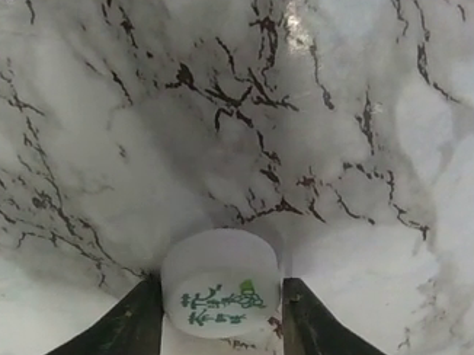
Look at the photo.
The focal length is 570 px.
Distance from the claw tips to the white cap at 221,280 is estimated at 1.4 centimetres.
